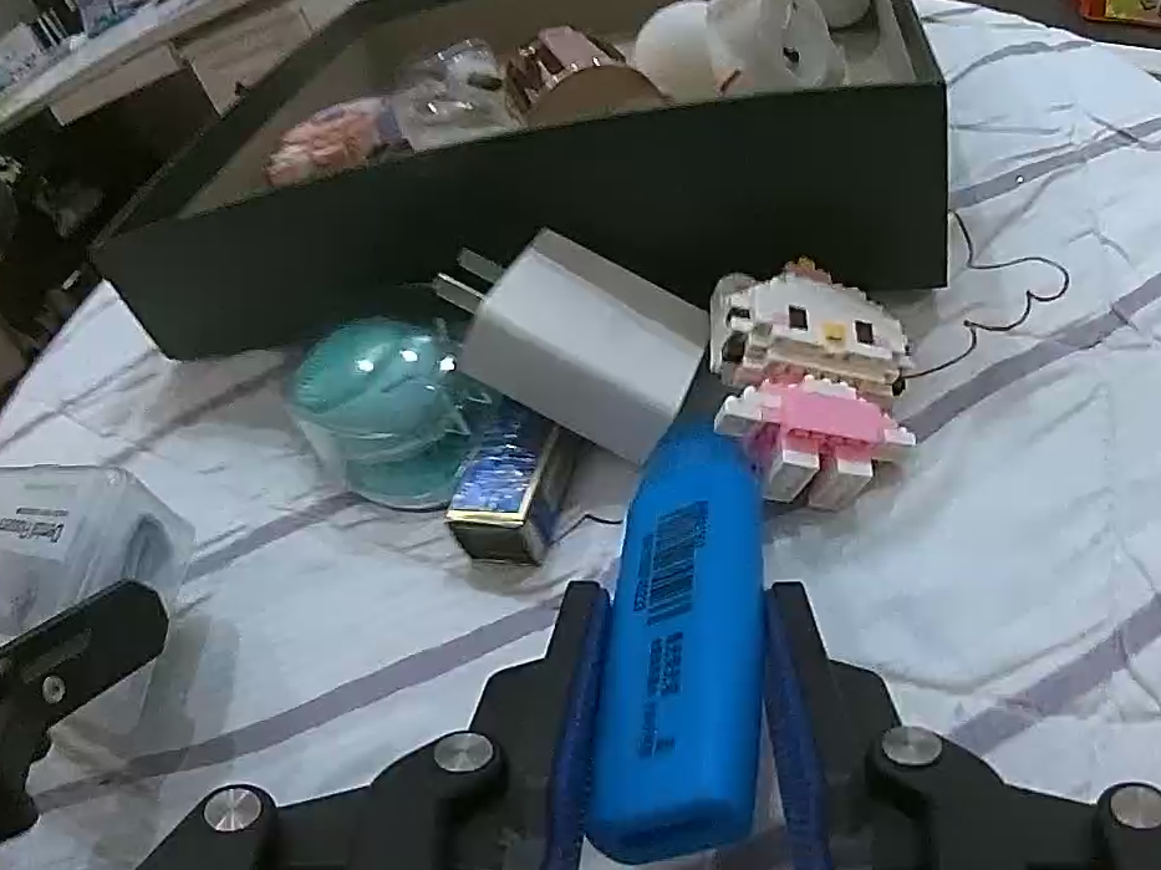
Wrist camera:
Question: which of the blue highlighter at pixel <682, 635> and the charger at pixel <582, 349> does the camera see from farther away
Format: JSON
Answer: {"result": "charger"}

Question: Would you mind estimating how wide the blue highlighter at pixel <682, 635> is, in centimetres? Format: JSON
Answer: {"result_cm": 2.3}

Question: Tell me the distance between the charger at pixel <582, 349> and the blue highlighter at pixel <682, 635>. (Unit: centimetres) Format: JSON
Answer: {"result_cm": 7.8}

